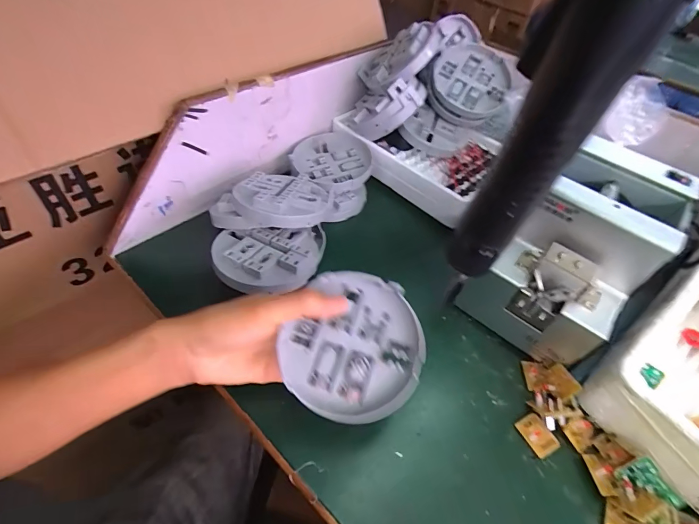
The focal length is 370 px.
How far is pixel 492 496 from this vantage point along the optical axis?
11.79 inches

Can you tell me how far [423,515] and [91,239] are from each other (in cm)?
46.3

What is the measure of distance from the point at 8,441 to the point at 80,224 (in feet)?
0.80

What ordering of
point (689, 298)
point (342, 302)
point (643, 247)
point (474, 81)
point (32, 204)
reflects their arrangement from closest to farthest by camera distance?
point (342, 302)
point (643, 247)
point (689, 298)
point (32, 204)
point (474, 81)

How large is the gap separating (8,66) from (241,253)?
22.5 centimetres

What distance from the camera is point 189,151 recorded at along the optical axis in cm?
38.7

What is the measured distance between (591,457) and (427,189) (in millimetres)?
323

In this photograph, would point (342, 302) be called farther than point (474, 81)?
No

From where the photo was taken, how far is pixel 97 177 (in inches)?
16.19

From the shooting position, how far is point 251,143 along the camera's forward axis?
1.446ft

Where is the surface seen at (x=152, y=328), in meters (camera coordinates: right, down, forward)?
(-0.142, 0.048, 0.266)

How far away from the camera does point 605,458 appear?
30.8cm

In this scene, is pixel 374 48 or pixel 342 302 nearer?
pixel 342 302

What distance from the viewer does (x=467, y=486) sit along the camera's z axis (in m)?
0.30

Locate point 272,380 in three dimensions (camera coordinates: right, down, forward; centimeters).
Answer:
(-6.4, 9.8, 30.6)

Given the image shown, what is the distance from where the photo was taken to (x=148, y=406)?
2.558 ft

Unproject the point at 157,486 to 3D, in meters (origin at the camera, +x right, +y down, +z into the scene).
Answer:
(-0.232, 0.271, 0.446)

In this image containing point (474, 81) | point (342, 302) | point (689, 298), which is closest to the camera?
point (342, 302)

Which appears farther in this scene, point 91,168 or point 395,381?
point 91,168

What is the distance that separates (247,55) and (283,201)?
1.178 feet

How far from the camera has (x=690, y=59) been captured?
3.941 feet

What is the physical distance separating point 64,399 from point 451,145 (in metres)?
0.49

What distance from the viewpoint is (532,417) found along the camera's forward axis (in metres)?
0.32
